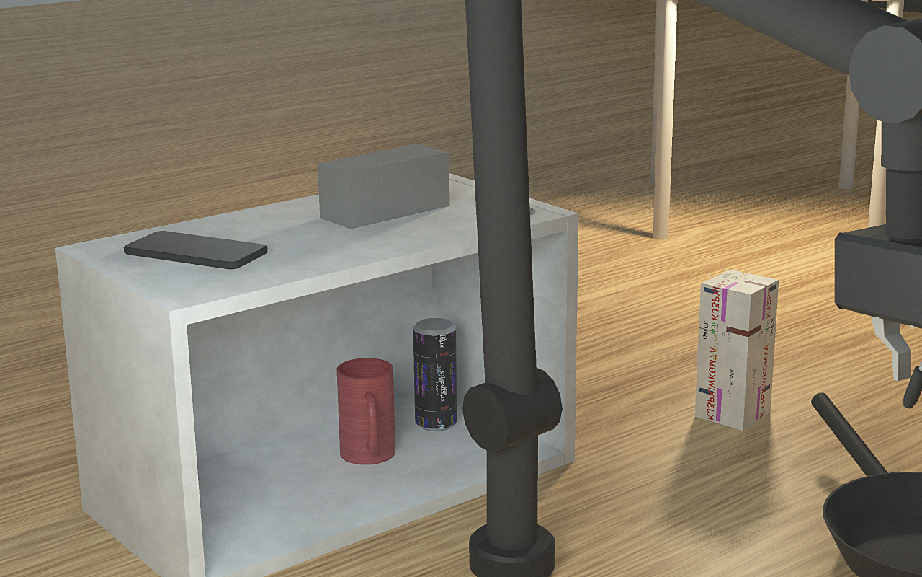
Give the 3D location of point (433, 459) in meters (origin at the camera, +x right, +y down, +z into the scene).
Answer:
(-0.032, 0.205, 1.753)

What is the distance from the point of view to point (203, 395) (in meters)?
1.74

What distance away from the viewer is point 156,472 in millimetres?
1483

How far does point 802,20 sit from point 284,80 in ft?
10.36

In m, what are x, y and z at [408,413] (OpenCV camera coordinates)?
(-0.067, 0.161, 1.883)

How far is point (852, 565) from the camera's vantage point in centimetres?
151.4

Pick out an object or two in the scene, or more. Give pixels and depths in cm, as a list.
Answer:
- phone (196, 249): 153.7 cm
- box (383, 185): 164.8 cm

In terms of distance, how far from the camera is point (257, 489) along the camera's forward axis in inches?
66.28

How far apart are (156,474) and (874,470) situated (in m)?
0.79

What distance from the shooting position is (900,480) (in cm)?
164.2

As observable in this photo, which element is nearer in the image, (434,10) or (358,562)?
(358,562)

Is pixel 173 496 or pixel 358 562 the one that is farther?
pixel 358 562

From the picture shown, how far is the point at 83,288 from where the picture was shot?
1534 millimetres

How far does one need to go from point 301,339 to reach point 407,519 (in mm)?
293

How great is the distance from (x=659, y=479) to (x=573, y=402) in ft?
0.44

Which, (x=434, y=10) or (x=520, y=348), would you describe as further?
(x=434, y=10)

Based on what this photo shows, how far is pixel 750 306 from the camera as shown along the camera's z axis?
1.81 metres

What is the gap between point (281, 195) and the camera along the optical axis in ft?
9.71
